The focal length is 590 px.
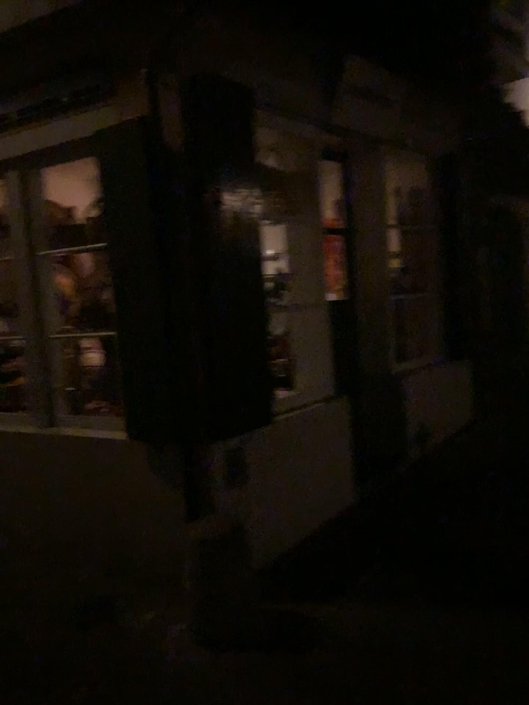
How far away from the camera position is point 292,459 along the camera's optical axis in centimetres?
363

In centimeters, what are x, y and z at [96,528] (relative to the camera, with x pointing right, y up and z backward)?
(-89, -98, -315)

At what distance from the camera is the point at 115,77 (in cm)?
288

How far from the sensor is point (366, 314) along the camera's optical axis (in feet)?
14.8

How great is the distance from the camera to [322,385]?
163 inches

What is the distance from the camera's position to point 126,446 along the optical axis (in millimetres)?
3166

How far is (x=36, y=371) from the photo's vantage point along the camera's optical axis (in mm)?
3527

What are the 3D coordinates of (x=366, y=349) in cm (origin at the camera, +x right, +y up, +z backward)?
(79, -4, -452)

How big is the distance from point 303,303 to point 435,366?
1376 mm

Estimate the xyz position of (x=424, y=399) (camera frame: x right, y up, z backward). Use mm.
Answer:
(1253, -425, -4578)

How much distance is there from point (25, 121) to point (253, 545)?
2.55 m

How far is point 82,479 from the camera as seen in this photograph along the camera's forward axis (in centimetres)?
329

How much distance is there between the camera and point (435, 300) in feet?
15.9

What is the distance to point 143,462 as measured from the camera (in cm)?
312

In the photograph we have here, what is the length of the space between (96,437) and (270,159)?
6.81ft
